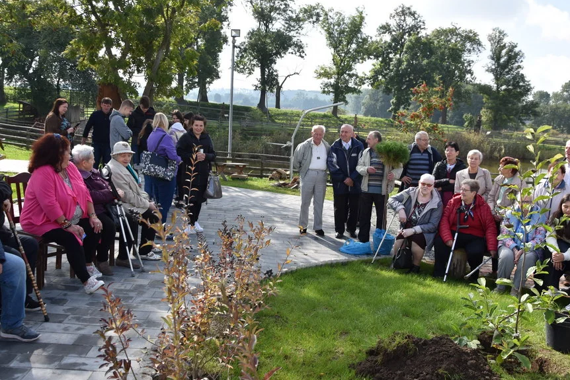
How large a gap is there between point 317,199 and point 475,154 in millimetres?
2736

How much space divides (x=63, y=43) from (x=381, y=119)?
31.5 m

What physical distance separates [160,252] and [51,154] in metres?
2.35

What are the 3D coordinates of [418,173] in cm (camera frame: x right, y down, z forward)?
(219, -27, 850)

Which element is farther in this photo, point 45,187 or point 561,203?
point 561,203

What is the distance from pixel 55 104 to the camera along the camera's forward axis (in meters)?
9.74

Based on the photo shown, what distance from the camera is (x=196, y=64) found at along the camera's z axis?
18414 millimetres

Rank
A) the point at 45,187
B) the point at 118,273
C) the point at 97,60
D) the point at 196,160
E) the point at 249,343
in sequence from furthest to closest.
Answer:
the point at 97,60, the point at 196,160, the point at 118,273, the point at 45,187, the point at 249,343

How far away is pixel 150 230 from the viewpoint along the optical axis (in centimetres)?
673

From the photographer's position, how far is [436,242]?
697 cm

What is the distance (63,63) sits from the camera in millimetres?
35135

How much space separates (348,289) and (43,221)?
3.40 meters

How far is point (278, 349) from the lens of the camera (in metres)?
4.41

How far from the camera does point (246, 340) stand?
2847 millimetres

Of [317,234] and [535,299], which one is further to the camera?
[317,234]

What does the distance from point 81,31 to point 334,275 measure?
12.6 metres

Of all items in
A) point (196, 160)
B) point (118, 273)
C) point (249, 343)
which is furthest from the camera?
point (196, 160)

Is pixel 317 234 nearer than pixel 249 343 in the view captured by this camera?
No

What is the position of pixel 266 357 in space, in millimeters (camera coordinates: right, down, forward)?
(-153, 1365, 4233)

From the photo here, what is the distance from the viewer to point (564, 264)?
613cm

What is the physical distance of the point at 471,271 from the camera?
6.85m

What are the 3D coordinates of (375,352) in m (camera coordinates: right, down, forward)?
(0.75, 1.34, 4.26)

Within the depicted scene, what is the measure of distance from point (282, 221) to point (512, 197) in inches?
249
